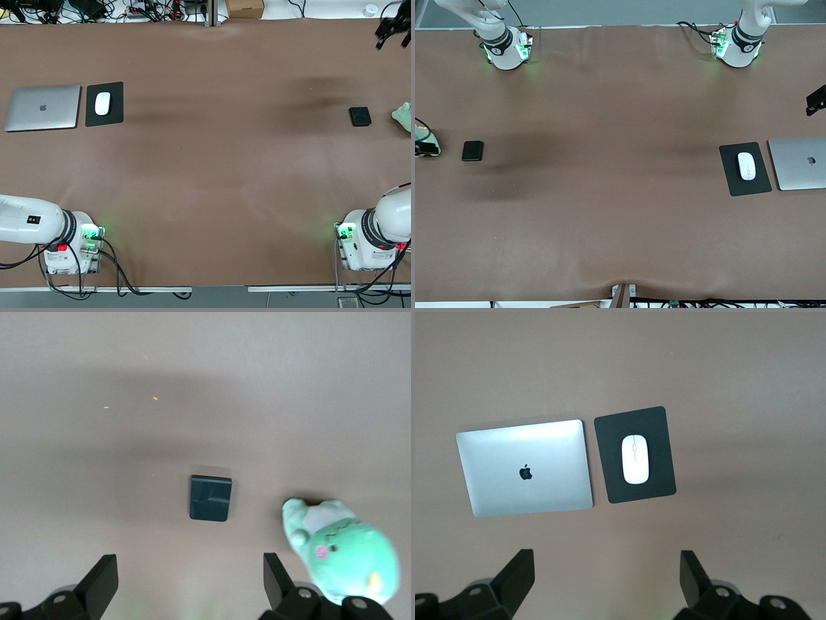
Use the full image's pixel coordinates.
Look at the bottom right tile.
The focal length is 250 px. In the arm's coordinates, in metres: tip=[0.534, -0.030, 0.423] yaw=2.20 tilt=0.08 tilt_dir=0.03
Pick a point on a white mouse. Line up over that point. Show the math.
White mouse: pixel (635, 459)
Where the gripper would land: (625, 468)
Offset right in the picture ≈ 0.023 m
Offset up in the picture ≈ 0.019 m
Picture right, in the arm's axes = (cos(yaw), sin(yaw)) = (cos(2.20), sin(2.20)) = (-0.589, 0.808)
Picture up, in the arm's axes = (-sin(yaw), cos(yaw)) = (-0.808, -0.589)
Move = offset right · picture right + offset up · picture up = 0.023 · (-0.589, 0.808) + 0.019 · (-0.808, -0.589) = (-0.029, 0.007) m
Goal = tip + move = (0.534, -0.030) + (-0.029, 0.007) = (0.505, -0.023) m
Length of the move = √((-0.029)² + 0.007²) = 0.030 m
Lined up already (within 0.02 m)? 0.030 ≥ 0.02, so no
